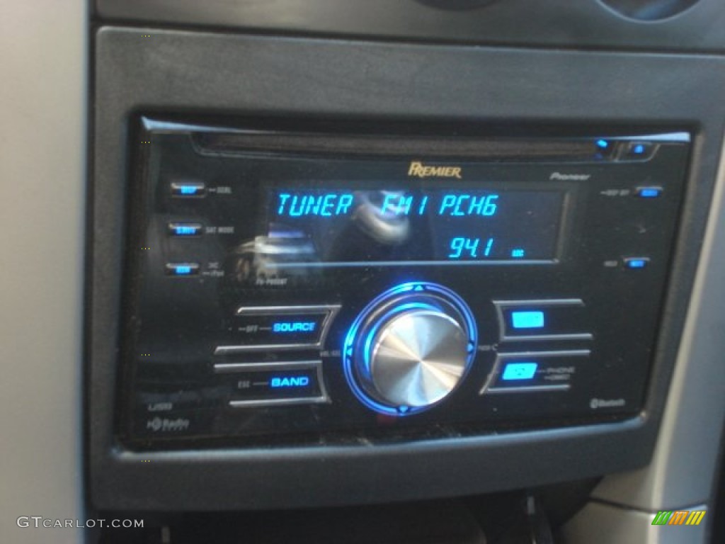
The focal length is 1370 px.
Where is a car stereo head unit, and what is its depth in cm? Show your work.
Pixel: (391, 282)
Edge pixels: (125, 304), (669, 261)
Apparent size = √((669 - 125)² + (304 - 261)²) = 546 px
Physical size ≈ 17.3 cm
Depth = focal length · physical size / apparent size = 1370 · 17.3 / 546 = 43.4 cm
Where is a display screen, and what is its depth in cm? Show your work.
Pixel: (413, 224)
Edge pixels: (269, 227), (558, 224)
Apparent size = √((558 - 269)² + (227 - 224)²) = 289 px
Physical size ≈ 9.2 cm
Depth = focal length · physical size / apparent size = 1370 · 9.2 / 289 = 43.6 cm
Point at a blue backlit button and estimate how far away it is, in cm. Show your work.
Pixel: (278, 328)
Edge pixels: (216, 348), (332, 319)
Apparent size = √((332 - 216)² + (348 - 319)²) = 120 px
Physical size ≈ 3.7 cm
Depth = focal length · physical size / apparent size = 1370 · 3.7 / 120 = 42.2 cm
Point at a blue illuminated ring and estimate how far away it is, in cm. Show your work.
Pixel: (384, 319)
Edge pixels: (348, 383), (448, 289)
Apparent size = √((448 - 348)² + (383 - 289)²) = 137 px
Physical size ≈ 4.4 cm
Depth = focal length · physical size / apparent size = 1370 · 4.4 / 137 = 44.0 cm
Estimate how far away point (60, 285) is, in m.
0.405
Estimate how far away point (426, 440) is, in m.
0.454
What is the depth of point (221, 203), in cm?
41.5
